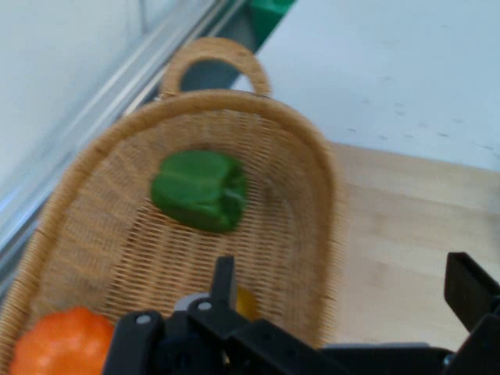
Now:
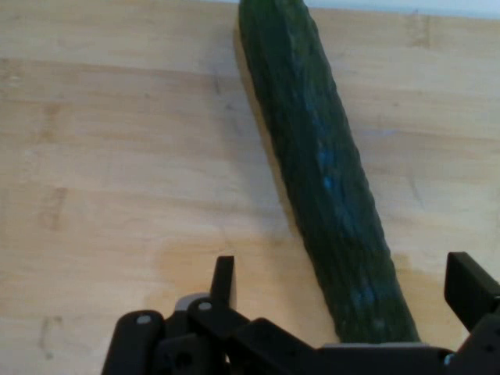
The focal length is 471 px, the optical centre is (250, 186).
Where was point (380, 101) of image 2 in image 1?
out of view
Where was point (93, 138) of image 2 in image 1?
[407, 238]
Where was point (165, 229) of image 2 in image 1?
hidden
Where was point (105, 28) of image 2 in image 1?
[417, 175]
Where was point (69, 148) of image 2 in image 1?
[391, 241]
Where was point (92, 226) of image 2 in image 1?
[406, 291]
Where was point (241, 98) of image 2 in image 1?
out of view
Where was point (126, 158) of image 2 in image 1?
[429, 254]
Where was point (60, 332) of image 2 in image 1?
hidden
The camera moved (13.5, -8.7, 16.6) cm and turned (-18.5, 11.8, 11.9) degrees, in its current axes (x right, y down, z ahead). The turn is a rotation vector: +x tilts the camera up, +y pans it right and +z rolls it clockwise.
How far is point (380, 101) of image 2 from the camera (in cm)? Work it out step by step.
In image 1: out of view, so can't triangulate
Depth ~ 27.1 cm
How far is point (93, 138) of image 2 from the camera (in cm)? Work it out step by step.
In image 1: (407, 238)
Lens distortion: small
Without the rotation = (407, 238) rotated by (18.5, -11.8, -11.9) degrees = (299, 63)
Shift in x = 299 - 93 = 206 px
Pixels from centre = 299 - 250 = 49 px
Depth = (focal length * move right - pixels from centre * move ahead) / shift = (471 * 13.5 - 49 * 16.6) / 206 = (6358.5 - 813.4) / 206 = 5545.1 / 206 = 26.9 cm
